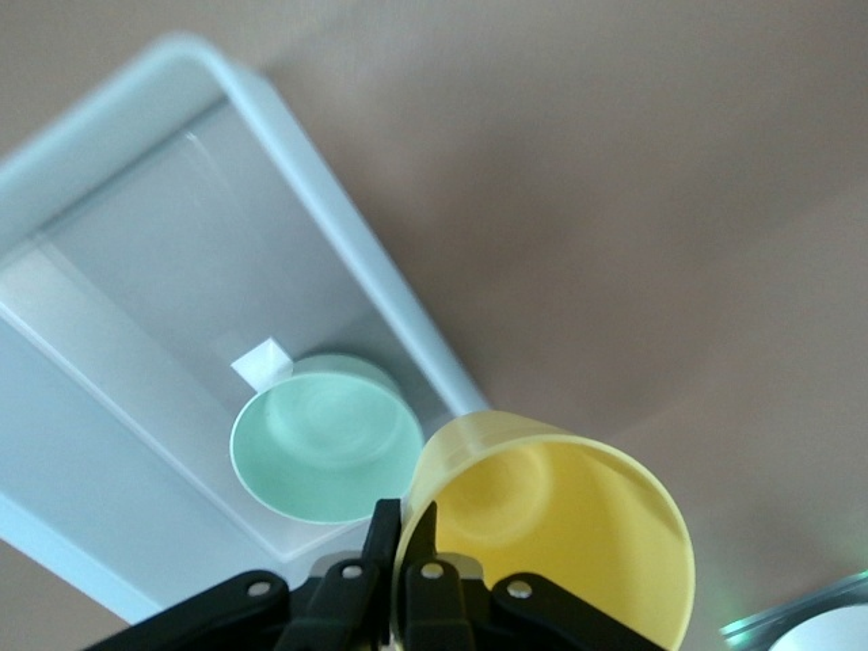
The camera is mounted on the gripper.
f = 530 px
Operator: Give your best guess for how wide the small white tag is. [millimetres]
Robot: 34mm.
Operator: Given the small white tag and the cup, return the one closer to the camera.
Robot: The cup.
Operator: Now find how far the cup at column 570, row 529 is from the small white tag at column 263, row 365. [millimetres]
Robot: 233mm.
